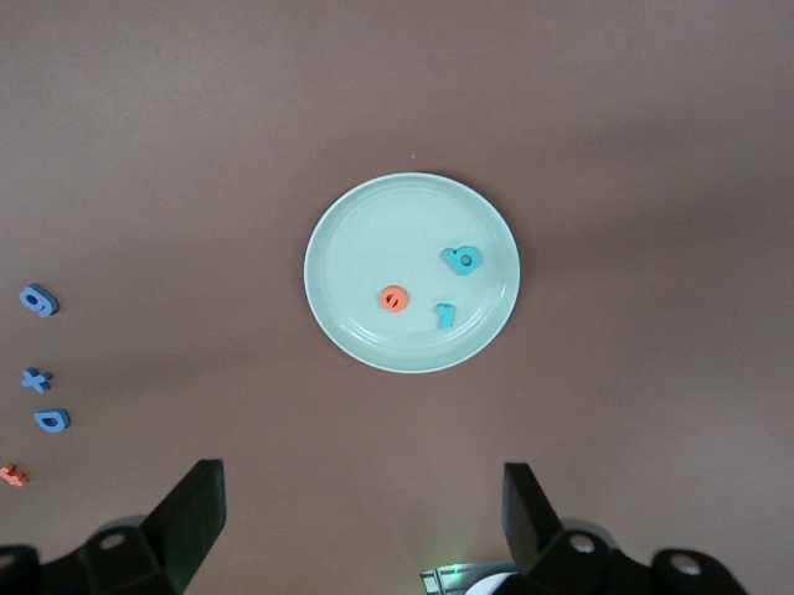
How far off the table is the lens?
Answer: roughly 0.437 m
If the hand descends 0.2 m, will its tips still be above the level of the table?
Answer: yes
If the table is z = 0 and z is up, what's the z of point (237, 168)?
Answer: roughly 0.000 m
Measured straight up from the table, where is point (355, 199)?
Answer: roughly 0.015 m
